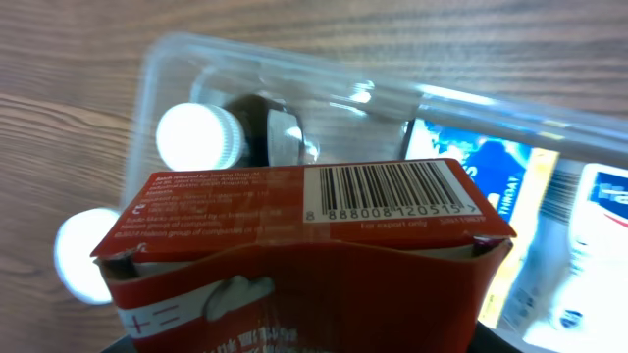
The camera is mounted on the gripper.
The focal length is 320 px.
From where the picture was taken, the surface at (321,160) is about 23.9 centimeters away.
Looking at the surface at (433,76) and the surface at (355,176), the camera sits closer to the surface at (355,176).
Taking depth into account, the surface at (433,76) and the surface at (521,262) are 12.9 centimeters apart.
